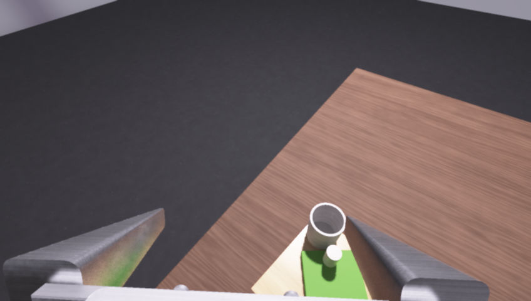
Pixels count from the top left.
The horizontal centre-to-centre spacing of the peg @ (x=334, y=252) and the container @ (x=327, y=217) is 5.8 centimetres.
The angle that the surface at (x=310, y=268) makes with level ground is 0 deg.
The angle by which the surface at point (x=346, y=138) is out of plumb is 90 deg.
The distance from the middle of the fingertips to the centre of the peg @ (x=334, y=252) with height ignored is 15.4 centimetres.
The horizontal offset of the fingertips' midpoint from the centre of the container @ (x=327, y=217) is 19.0 centimetres.
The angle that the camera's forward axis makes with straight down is 41 deg.
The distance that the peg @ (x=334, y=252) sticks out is 4.4 centimetres.
